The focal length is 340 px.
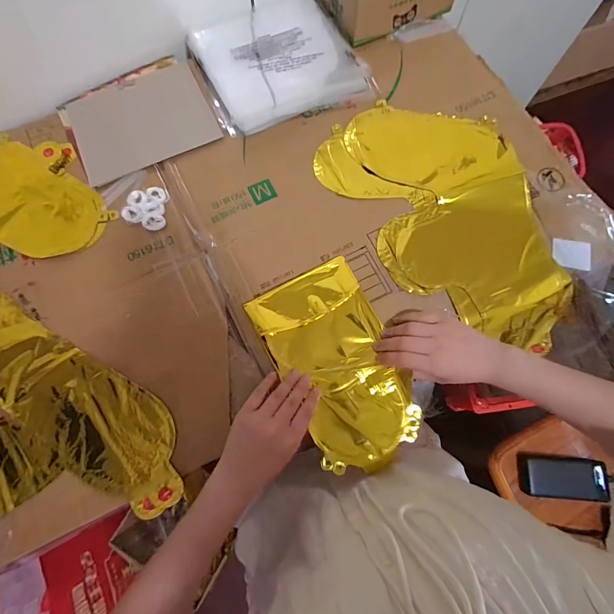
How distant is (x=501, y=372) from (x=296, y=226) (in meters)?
0.308

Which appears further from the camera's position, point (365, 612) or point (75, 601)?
point (75, 601)

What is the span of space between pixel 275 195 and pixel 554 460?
28.64 inches

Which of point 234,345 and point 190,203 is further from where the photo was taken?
point 190,203

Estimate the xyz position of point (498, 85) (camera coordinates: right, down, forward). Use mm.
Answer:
(289, -334, 516)

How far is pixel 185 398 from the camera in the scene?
41.5 centimetres

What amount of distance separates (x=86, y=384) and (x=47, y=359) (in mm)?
64

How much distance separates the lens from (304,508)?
0.406 m

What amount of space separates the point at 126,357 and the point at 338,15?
2.003 ft

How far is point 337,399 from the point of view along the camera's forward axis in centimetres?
40.9

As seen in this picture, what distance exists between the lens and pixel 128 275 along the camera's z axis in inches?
17.69

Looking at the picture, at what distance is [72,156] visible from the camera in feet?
1.664

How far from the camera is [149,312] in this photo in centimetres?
43.9

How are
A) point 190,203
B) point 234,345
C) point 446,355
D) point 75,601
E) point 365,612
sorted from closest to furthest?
point 365,612 < point 446,355 < point 234,345 < point 190,203 < point 75,601

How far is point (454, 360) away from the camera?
0.380 m

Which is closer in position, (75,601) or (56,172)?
(56,172)

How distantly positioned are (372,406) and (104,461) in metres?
0.323

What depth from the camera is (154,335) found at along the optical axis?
0.431 metres

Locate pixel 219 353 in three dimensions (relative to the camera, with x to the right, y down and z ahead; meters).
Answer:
(-0.111, 0.058, 0.430)

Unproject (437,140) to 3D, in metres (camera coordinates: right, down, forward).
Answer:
(0.186, -0.237, 0.486)

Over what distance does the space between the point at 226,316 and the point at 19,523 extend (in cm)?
32.0

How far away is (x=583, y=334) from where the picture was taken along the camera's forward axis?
46.5cm

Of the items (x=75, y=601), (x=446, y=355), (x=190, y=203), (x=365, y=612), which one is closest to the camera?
(x=365, y=612)
